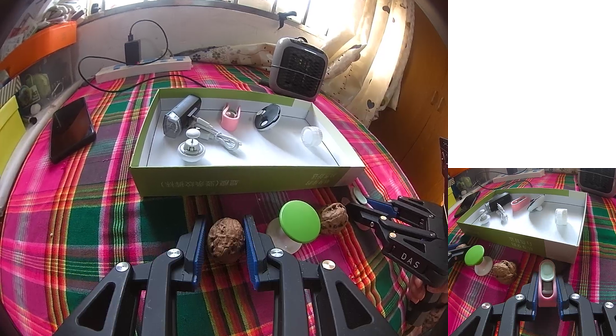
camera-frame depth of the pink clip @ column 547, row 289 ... 102 mm
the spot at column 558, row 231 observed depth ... 171 mm
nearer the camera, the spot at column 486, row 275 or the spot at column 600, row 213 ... The spot at column 486, row 275
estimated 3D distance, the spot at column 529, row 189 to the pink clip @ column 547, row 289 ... 220 mm
